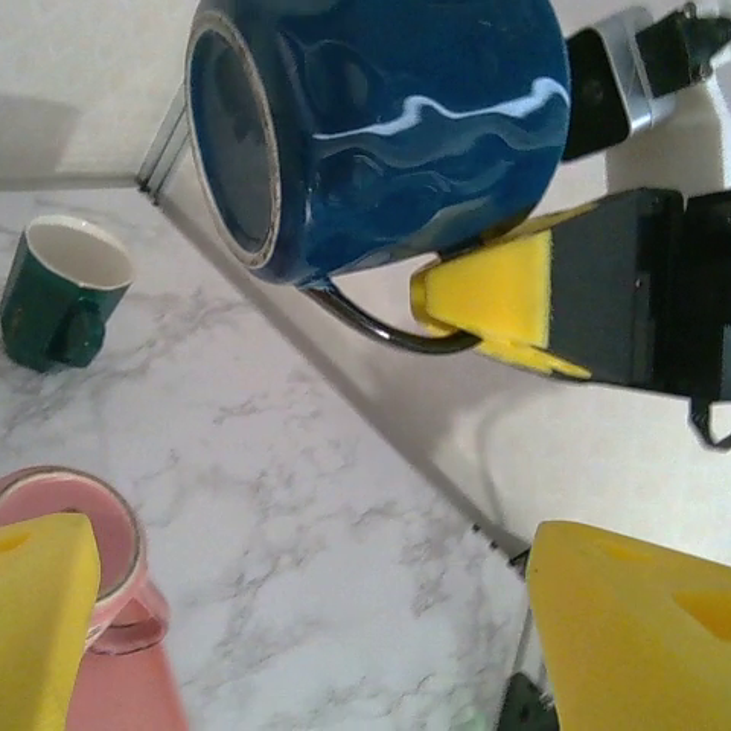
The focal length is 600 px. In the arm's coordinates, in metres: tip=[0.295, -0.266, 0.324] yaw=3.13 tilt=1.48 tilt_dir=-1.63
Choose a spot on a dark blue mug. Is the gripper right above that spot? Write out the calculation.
Dark blue mug: pixel (373, 133)
Where the gripper would land: below the picture
Offset right in the picture ~ -0.012 m
Offset up in the picture ~ 0.087 m
Picture right, in the arm's axes = (cos(yaw), sin(yaw)) = (cos(3.13), sin(3.13)) = (-1.000, 0.012)
Picture up, in the arm's axes = (-sin(yaw), cos(yaw)) = (-0.012, -1.000)
Move = offset right * picture right + offset up * picture up = -0.012 * (-1.000, 0.012) + 0.087 * (-0.012, -1.000) = (0.011, -0.087) m
New position = tip + move = (0.295, -0.266) + (0.011, -0.087) = (0.306, -0.353) m
Distance to move = sqrt(0.011**2 + (-0.087)**2) = 0.088 m
Lined up (within 0.02 m)? 0.088 >= 0.02, so no
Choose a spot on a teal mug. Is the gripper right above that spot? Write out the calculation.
Teal mug: pixel (38, 320)
Where the gripper would land: below the picture
Offset right in the picture ~ -0.094 m
Offset up in the picture ~ 0.316 m
Picture right, in the arm's axes = (cos(yaw), sin(yaw)) = (cos(3.13), sin(3.13)) = (-1.000, 0.012)
Picture up, in the arm's axes = (-sin(yaw), cos(yaw)) = (-0.012, -1.000)
Move = offset right * picture right + offset up * picture up = -0.094 * (-1.000, 0.012) + 0.316 * (-0.012, -1.000) = (0.090, -0.317) m
New position = tip + move = (0.295, -0.266) + (0.090, -0.317) = (0.385, -0.583) m
Distance to move = sqrt(0.090**2 + (-0.317)**2) = 0.330 m
Lined up (within 0.02 m)? 0.330 >= 0.02, so no
